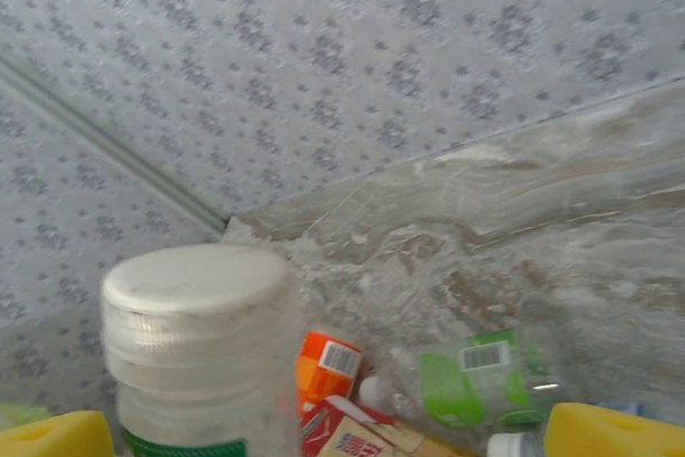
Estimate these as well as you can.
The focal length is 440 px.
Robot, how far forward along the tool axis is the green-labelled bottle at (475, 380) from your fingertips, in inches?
6.4in

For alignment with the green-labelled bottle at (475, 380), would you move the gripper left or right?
right

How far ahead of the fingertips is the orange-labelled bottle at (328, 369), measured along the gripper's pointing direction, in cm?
24.8cm

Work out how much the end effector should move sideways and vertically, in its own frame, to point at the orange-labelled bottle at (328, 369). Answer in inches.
0.2in to the right, 7.2in down

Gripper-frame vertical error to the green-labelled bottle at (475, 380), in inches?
5.0in down

